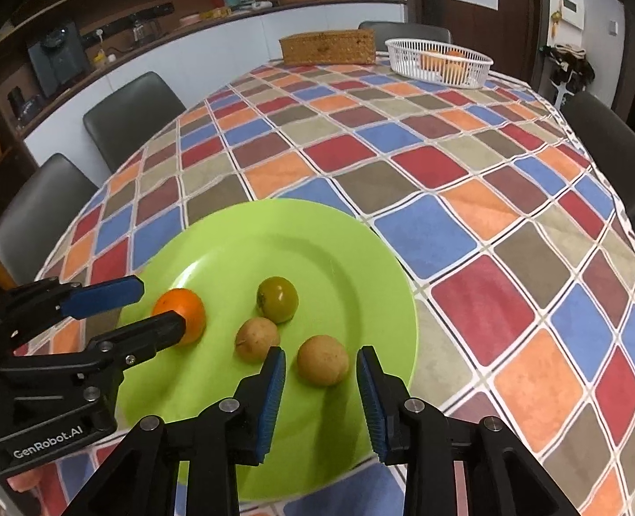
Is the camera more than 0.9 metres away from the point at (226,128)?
no
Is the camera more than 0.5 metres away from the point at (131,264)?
no
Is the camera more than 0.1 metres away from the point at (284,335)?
yes
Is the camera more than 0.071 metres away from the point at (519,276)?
yes
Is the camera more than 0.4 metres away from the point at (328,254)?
no
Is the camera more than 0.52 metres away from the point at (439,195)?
no
